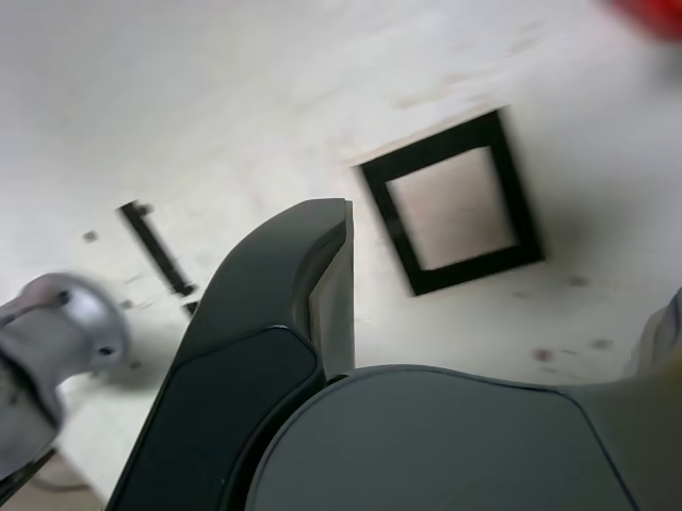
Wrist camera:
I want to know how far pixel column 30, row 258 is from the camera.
38 cm from the camera.
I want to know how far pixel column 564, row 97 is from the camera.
23 cm from the camera.
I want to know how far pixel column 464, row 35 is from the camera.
23 cm from the camera.
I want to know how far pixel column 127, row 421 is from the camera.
45 cm from the camera.
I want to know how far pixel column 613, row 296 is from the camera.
27 cm from the camera.
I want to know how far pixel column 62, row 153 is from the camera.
32 cm from the camera.
